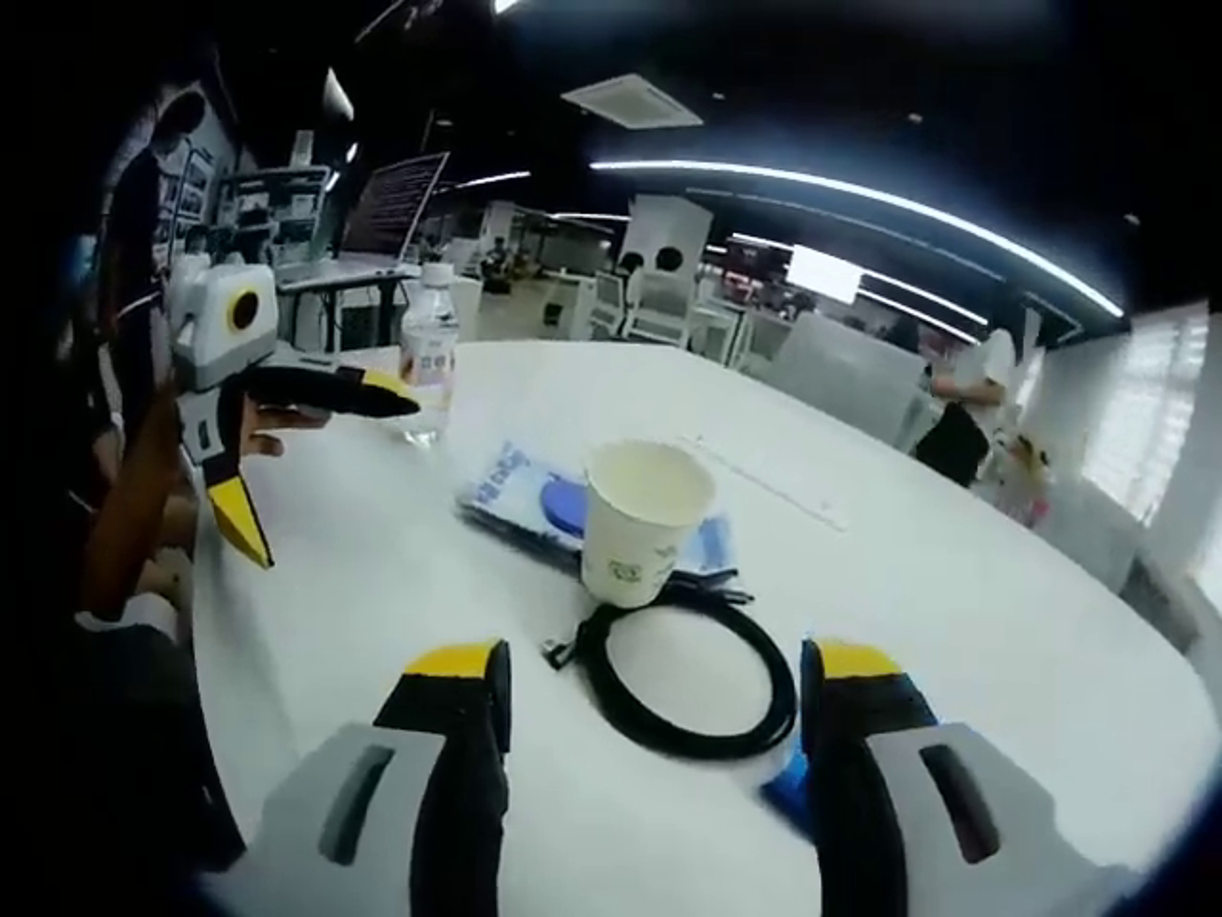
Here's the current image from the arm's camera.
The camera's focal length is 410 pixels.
Query: To shift a digital zoom from framing the white paper cup to framing the bottle at 430,323, which horizontal direction must the view pan in the image, right or left?
A: left B: right
Result: A
Query: If the bottle at 430,323 were shoved straight away from the white paper cup, which way would it slide in the camera's view, right or left?
A: right B: left
Result: B
Query: With fake shallow focus locked on the nearest part of the scene, which of the bottle at 430,323 or the laptop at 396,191 would look crisper?
A: the bottle B: the laptop
Result: A
Query: Suppose the image is cut down the middle and the two halves trade places. Would the laptop then sit in the left-hand half?
A: no B: yes
Result: A
